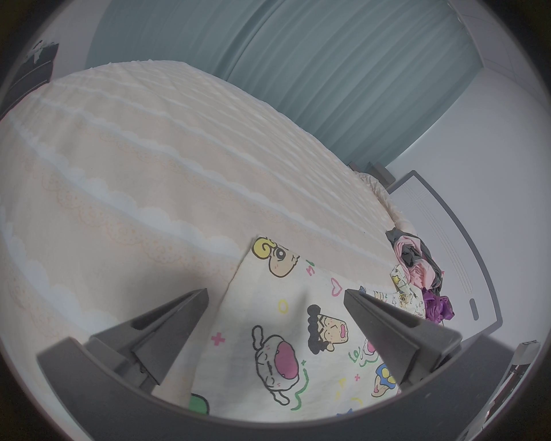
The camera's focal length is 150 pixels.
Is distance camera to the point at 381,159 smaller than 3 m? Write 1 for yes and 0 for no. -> 1
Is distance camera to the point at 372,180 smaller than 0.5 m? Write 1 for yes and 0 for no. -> 0
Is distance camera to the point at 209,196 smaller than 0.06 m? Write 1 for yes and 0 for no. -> 0
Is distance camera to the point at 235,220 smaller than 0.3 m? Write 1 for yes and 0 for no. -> 1
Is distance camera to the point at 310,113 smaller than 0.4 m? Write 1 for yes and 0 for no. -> 0
